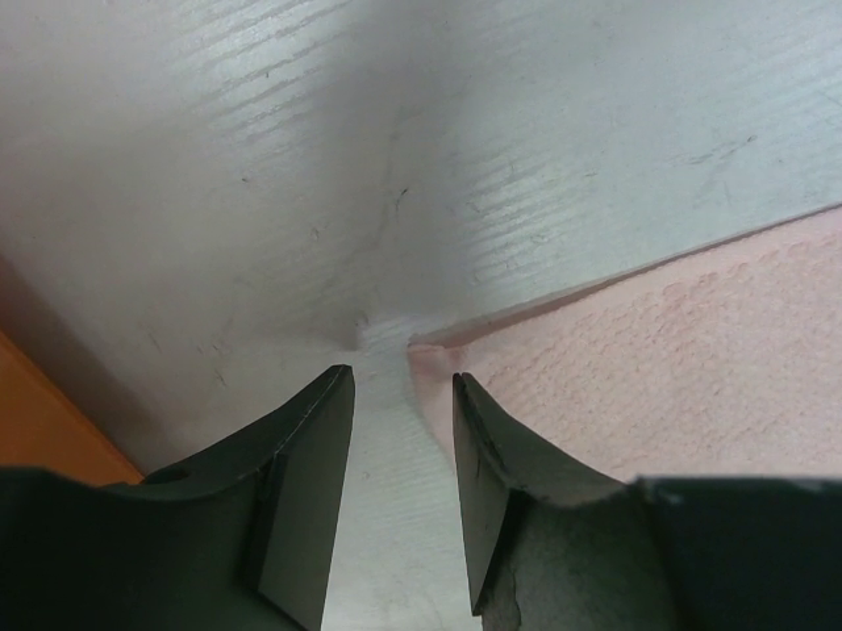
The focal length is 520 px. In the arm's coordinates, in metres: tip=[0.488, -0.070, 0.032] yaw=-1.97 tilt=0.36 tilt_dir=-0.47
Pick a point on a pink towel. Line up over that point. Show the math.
Pink towel: at (697, 364)
Where the gripper would land: (401, 354)
Error right in the image ≈ 0.096 m
Error up in the image ≈ -0.007 m
Image right, in the arm's axes = (cos(yaw), sin(yaw)) = (cos(-1.97), sin(-1.97)) = (-0.389, -0.921)
Image up, in the arm's axes = (-sin(yaw), cos(yaw)) = (0.921, -0.389)
Move = error right × image right + error up × image up = 0.096 × (-0.389, -0.921) + (-0.007) × (0.921, -0.389) = (-0.044, -0.086) m
New position = tip + move = (0.488, -0.070) + (-0.044, -0.086) = (0.444, -0.156) m
Distance to move = √((-0.044)² + (-0.086)²) = 0.097 m
Lined up before moving (within 0.02 m)? 0.097 ≥ 0.02, so no
